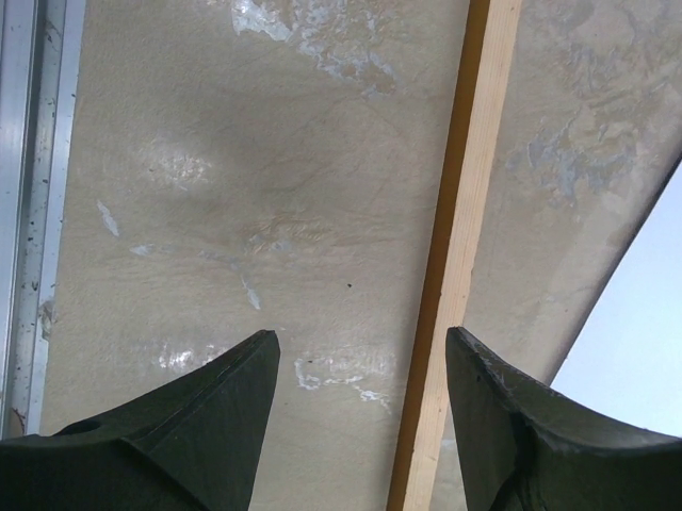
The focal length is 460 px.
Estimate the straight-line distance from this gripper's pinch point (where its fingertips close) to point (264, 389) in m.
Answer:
0.035

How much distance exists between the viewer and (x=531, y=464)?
2.54 inches

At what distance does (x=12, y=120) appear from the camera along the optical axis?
194 millimetres

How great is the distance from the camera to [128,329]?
20.2 centimetres

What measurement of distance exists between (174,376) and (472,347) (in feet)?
0.477

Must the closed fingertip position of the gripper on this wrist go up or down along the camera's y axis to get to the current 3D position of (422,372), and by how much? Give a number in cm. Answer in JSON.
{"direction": "down", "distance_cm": 3.1}

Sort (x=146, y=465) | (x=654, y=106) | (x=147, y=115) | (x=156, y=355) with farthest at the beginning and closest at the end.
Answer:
(x=654, y=106)
(x=156, y=355)
(x=147, y=115)
(x=146, y=465)

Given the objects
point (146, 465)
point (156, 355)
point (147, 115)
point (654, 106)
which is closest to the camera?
point (146, 465)

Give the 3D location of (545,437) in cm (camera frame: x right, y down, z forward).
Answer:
(2.9, 2.6, 6.2)

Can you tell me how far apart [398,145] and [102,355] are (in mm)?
157

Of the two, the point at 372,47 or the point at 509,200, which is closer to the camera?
the point at 372,47

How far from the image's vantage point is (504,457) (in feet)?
0.256

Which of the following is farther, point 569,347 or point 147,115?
point 569,347

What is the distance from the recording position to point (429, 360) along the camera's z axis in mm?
215

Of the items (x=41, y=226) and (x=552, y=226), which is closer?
(x=41, y=226)

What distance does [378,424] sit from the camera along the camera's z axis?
0.775ft

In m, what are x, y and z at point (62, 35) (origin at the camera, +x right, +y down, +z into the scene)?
(-0.105, -0.084, 0.184)

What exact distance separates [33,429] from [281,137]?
0.550 ft

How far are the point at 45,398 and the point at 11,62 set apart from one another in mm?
135

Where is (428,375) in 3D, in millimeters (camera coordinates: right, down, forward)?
(43, 58, 217)

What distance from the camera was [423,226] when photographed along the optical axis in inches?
8.60

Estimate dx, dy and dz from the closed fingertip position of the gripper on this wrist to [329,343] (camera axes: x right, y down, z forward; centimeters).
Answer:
(-1.2, 1.6, 7.3)

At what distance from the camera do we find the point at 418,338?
0.743 feet

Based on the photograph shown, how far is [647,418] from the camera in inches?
10.89

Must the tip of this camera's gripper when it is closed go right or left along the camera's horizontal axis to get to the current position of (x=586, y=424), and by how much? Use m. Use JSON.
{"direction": "right", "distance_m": 0.032}

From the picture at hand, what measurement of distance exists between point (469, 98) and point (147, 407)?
0.565ft

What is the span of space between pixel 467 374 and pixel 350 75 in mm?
140
